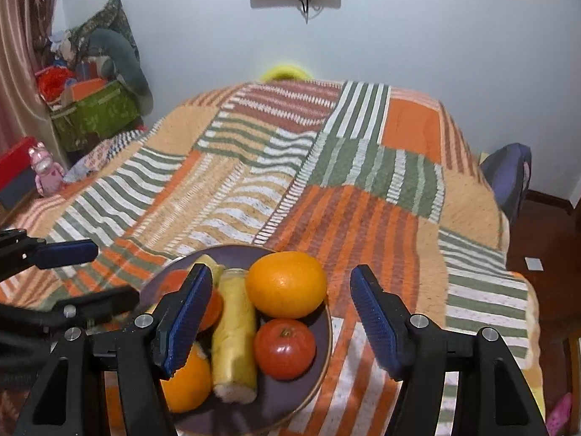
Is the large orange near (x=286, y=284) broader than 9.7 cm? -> No.
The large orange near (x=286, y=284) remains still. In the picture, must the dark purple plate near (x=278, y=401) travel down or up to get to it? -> Up.
